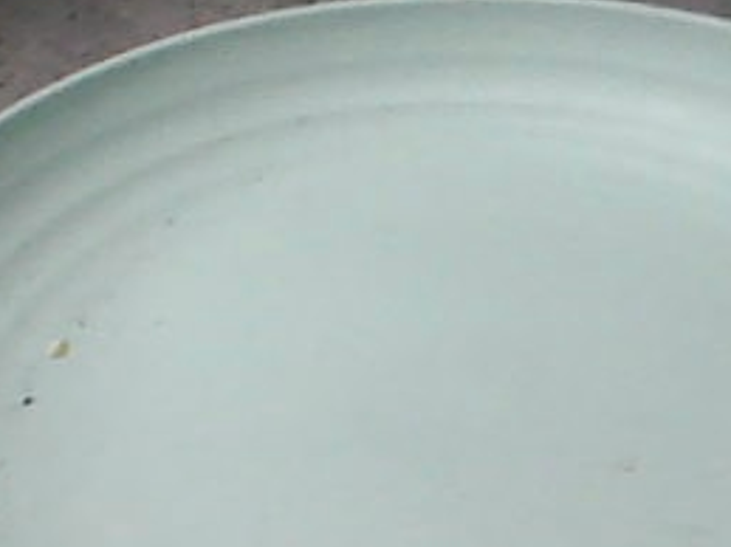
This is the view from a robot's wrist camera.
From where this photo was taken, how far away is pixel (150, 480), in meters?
0.213 meters
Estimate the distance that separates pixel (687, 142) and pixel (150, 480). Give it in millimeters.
127 millimeters
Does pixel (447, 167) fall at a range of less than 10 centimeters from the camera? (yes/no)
no
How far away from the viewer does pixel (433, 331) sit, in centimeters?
23.9 centimeters
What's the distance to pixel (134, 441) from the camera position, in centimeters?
22.0 centimeters
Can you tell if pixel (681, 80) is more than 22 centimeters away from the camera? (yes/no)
yes
